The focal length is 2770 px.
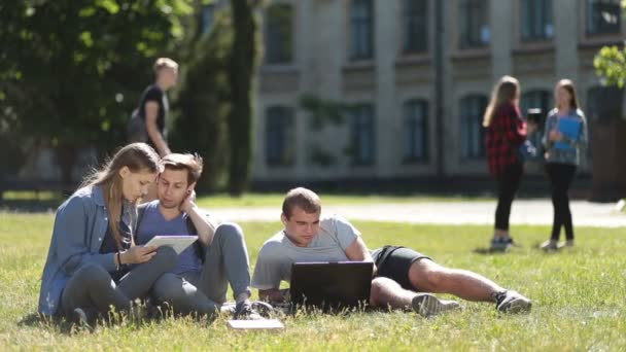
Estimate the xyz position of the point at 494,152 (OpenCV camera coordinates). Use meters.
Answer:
(2.19, -0.28, 33.33)

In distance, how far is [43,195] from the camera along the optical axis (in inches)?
2825

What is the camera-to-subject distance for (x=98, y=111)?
62195 mm

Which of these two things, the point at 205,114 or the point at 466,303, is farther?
the point at 205,114

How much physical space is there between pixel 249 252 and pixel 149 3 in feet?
100.0

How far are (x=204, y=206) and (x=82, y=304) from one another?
3706cm

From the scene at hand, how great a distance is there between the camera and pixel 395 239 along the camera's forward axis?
3526 centimetres

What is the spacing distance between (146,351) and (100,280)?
255cm

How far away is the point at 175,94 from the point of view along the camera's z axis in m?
71.8

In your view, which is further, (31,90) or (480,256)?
(31,90)

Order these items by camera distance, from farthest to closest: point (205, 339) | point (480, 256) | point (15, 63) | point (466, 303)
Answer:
point (15, 63) > point (480, 256) > point (466, 303) > point (205, 339)

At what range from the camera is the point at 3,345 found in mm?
15143

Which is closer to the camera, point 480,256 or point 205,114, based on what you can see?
point 480,256

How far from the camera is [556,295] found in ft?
66.9

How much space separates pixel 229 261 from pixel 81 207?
3.90 ft

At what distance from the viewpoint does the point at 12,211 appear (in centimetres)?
4393

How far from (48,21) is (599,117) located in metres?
12.1

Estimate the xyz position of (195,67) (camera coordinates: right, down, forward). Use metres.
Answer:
(-3.15, -2.90, 73.96)

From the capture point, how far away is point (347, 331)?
16.3 m

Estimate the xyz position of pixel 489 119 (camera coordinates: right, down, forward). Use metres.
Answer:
(2.13, -0.68, 33.33)

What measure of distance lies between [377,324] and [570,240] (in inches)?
631

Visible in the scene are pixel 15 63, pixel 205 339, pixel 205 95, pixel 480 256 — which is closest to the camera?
pixel 205 339

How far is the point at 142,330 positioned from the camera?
16177mm
